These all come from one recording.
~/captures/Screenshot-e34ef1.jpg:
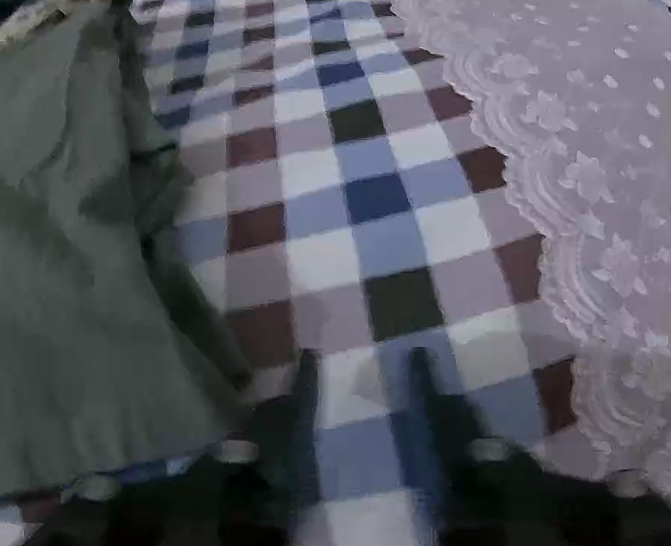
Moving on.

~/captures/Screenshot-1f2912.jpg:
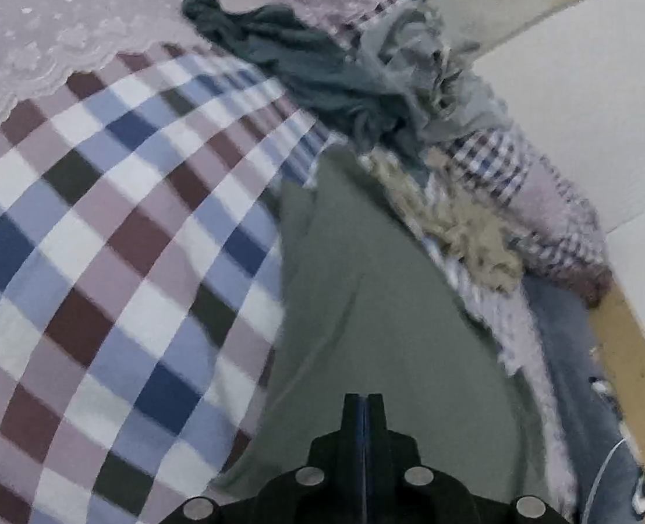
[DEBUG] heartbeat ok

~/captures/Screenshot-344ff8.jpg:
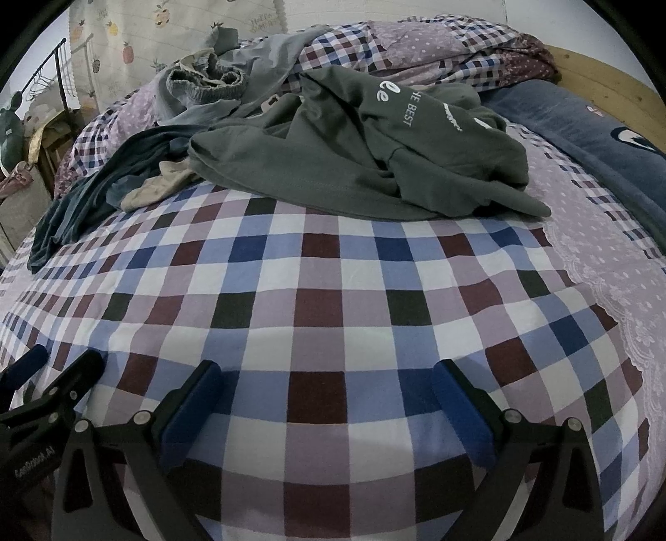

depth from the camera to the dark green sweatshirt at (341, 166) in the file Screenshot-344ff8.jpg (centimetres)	18.2
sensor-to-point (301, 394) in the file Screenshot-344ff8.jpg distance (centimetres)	10.1
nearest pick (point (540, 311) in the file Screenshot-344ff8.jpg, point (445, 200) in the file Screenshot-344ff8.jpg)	point (540, 311) in the file Screenshot-344ff8.jpg
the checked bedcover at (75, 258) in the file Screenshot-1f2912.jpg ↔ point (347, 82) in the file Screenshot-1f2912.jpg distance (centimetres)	39.3
